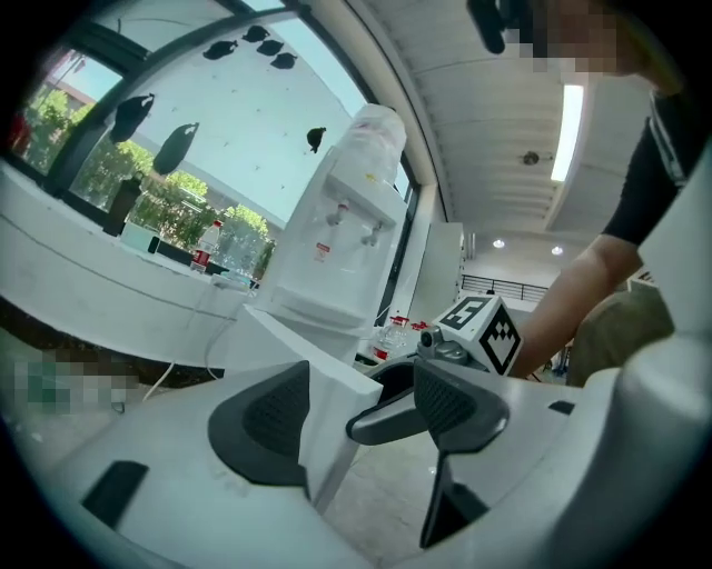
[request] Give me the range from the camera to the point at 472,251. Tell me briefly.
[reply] Maybe 5673 millimetres.
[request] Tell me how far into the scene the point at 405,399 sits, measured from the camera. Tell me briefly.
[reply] About 124 millimetres.
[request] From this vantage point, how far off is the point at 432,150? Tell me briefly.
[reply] Looks like 1792 millimetres.
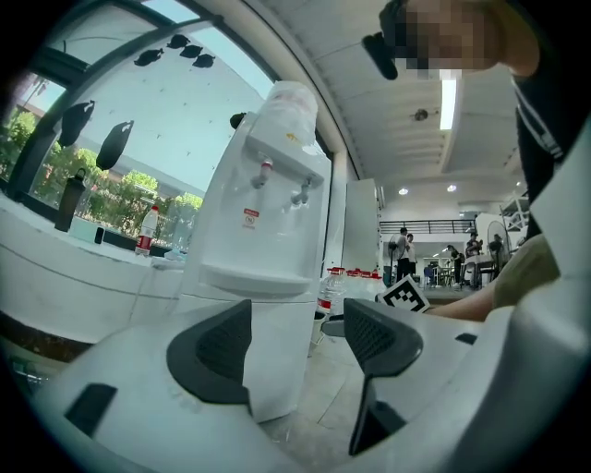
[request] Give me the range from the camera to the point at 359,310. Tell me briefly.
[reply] Maybe 69 millimetres.
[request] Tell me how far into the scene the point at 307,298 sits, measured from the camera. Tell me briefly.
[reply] About 316 millimetres.
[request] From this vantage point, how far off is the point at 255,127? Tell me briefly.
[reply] Looks like 278 millimetres.
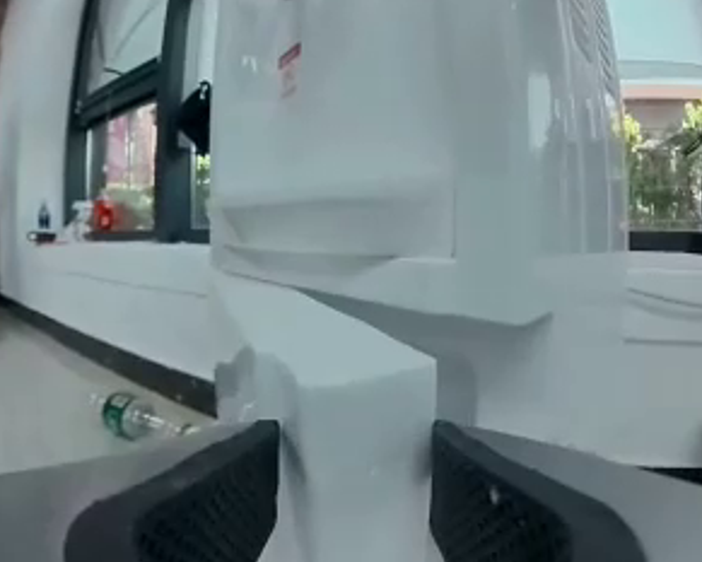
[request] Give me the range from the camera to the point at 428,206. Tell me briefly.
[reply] Maybe 141 millimetres.
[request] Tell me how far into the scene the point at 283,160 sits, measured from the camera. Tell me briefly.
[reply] About 270 millimetres.
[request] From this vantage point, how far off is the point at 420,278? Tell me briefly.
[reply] Looks like 148 millimetres.
